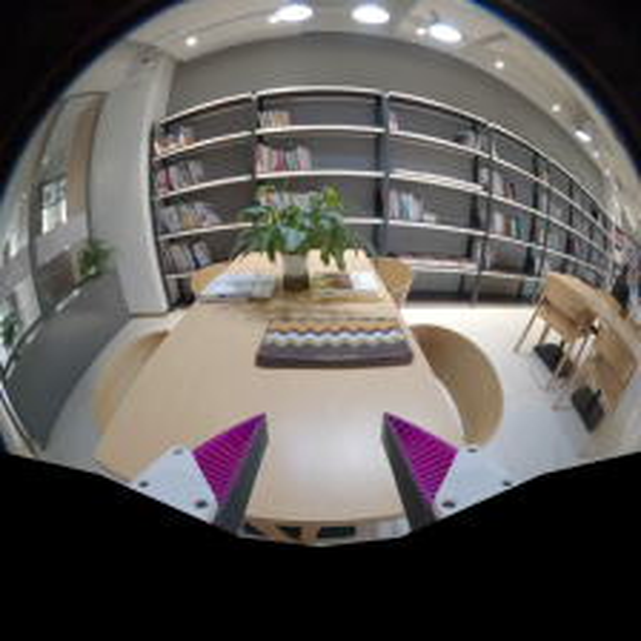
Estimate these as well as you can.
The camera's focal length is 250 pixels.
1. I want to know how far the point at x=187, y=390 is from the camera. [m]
0.456 m
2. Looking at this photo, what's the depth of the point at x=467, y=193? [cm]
201.9 cm
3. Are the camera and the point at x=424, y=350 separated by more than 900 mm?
Nope
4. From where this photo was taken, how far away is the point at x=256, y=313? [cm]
73.9 cm
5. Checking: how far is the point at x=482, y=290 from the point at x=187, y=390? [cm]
312.9 cm
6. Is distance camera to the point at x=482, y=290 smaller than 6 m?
Yep
